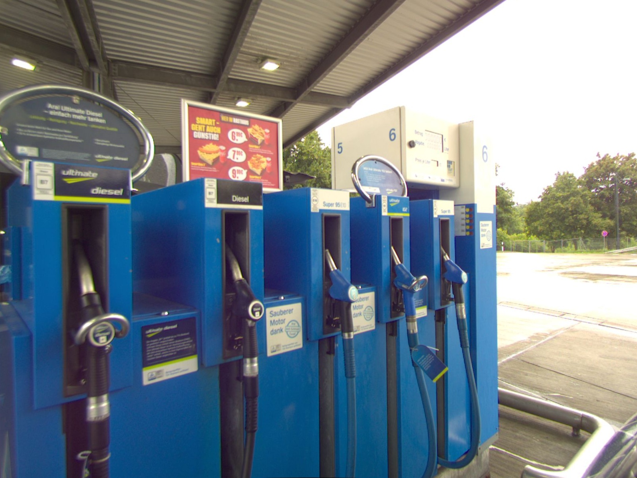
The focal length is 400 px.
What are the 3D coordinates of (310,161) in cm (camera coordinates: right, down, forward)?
(-3, -32, 168)

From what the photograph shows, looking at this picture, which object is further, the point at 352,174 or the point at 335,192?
the point at 352,174

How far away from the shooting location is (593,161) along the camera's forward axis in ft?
183

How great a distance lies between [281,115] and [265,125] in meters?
0.22

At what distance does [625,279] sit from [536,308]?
340 inches

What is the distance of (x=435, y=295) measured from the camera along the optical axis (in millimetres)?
10173

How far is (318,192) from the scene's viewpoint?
1593 mm

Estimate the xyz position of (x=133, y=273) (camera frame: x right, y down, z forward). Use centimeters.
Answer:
(-106, 19, 226)

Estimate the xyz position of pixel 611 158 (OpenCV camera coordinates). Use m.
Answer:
(37.41, -9.93, 50.94)

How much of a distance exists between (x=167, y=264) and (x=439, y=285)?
10.6m

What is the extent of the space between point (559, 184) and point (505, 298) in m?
49.9

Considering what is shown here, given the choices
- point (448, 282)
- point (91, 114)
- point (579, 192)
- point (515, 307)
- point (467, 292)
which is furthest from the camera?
point (579, 192)

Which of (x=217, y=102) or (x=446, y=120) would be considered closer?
(x=217, y=102)

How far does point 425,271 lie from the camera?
17.0 m

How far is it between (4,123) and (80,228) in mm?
15180

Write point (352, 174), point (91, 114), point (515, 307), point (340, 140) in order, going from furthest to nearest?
point (515, 307)
point (340, 140)
point (352, 174)
point (91, 114)

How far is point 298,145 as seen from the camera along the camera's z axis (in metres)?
1.61

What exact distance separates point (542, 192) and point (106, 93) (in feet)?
200

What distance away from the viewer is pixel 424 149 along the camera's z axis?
1.75 meters

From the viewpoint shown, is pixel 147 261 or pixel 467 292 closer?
pixel 147 261

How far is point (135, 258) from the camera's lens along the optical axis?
7.19ft

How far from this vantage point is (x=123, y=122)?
41.2 inches

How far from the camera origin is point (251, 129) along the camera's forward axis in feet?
4.68
